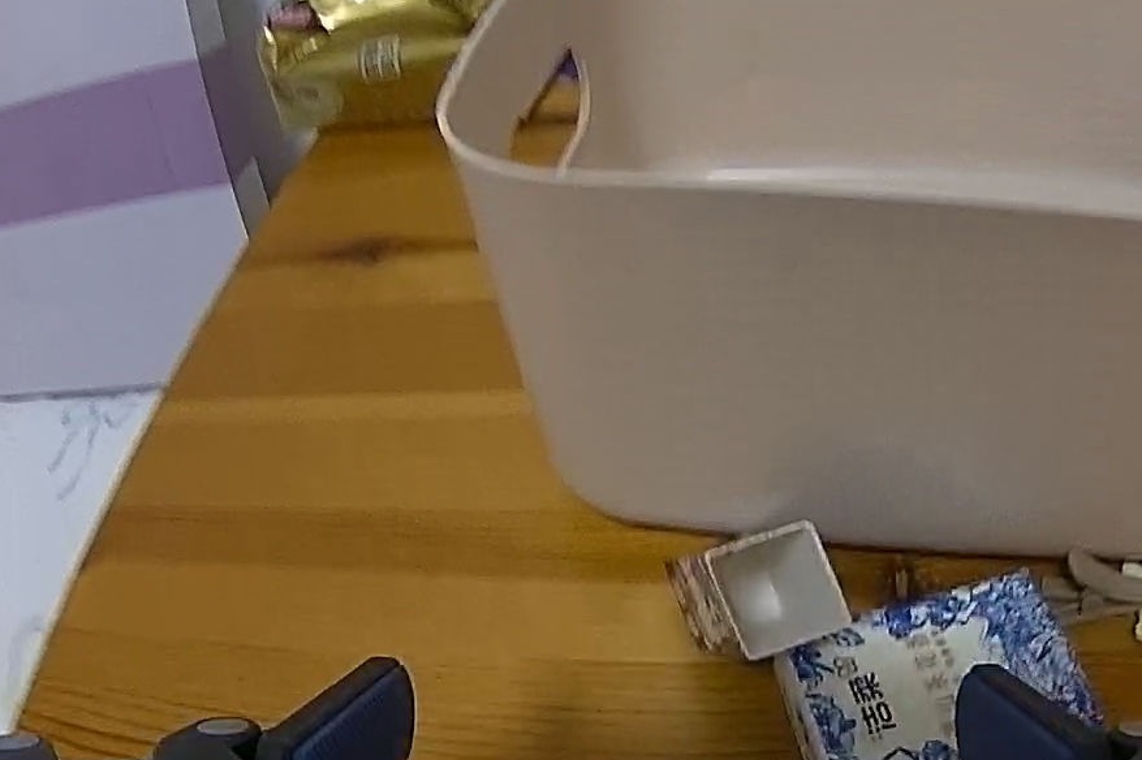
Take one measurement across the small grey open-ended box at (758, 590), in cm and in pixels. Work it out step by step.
Physical size ≈ 2.4 cm
Endpoints: (738, 539), (781, 649)
Size in the image = sqrt((781 - 738)^2 + (649 - 539)^2) = 118 px
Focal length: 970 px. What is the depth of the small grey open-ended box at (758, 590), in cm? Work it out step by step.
Depth = focal length * physical size / size in the image = 970 * 2.4 / 118 = 19.7 cm
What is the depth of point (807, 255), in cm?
17.1
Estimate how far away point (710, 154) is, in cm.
36.4
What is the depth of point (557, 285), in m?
0.190
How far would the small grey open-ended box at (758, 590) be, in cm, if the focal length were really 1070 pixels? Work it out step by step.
Depth = focal length * physical size / size in the image = 1070 * 2.4 / 118 = 21.8 cm
